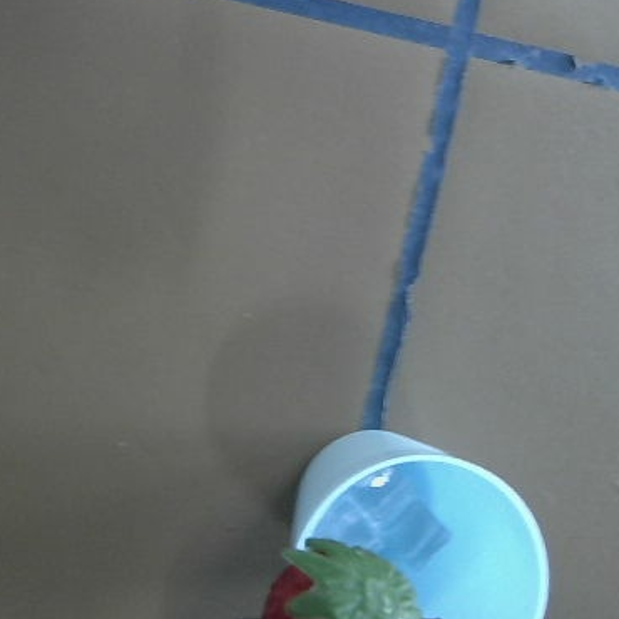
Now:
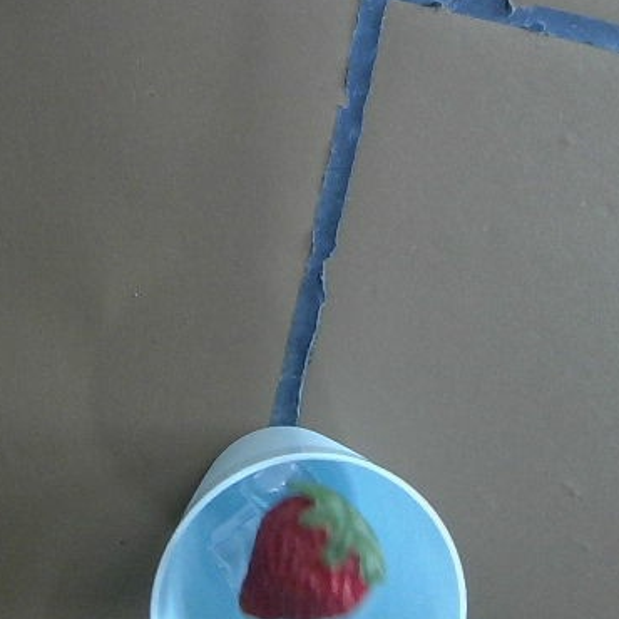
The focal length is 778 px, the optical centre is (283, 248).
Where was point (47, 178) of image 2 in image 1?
[173, 212]
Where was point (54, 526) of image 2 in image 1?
[176, 511]
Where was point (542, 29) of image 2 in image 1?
[603, 83]
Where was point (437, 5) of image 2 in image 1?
[511, 63]
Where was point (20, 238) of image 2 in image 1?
[149, 264]
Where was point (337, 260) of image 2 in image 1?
[420, 285]
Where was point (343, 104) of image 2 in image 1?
[428, 149]
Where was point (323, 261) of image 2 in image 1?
[408, 286]
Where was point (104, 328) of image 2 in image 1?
[220, 342]
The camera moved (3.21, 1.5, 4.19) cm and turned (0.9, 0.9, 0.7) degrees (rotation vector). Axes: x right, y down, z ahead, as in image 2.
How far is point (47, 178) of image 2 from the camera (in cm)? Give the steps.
Match in image 1: (173, 212)
Lens distortion: small
With the camera's turn undone = (173, 212) rotated by (-0.9, -0.9, -0.7) degrees = (160, 226)
Parallax in x = 160 − 47 = 113 px
Pixels from centre = 160 − 283 = -123 px
Depth = (focal length × move right − pixels from centre × move ahead) / parallax = (778 × 3.21 − (-123) × 4.19) / 113 = (2497.38 − (-515.37)) / 113 = 3012.75 / 113 = 26.7 cm
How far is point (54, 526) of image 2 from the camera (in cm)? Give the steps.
Match in image 1: (176, 511)
Lens distortion: small
With the camera's turn undone = (176, 511) rotated by (-0.9, -0.9, -0.7) degrees = (166, 527)
Parallax in x = 166 − 54 = 112 px
Pixels from centre = 166 − 283 = -117 px
Depth = (focal length × move right − pixels from centre × move ahead) / parallax = (778 × 3.21 − (-117) × 4.19) / 112 = (2497.38 − (-490.23)) / 112 = 2987.61 / 112 = 26.7 cm
